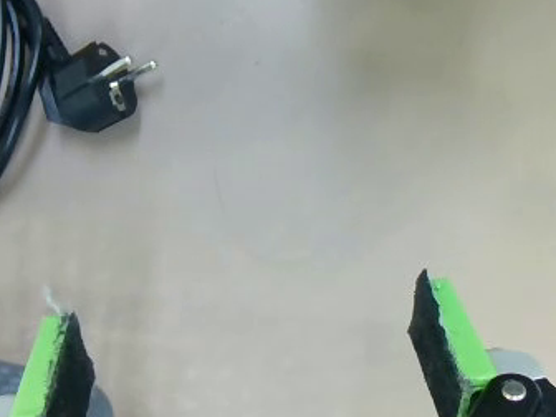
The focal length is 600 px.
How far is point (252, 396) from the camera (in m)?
0.283
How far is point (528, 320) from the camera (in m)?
0.276
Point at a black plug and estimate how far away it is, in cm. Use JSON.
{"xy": [86, 88], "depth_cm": 25.3}
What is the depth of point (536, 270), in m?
0.276
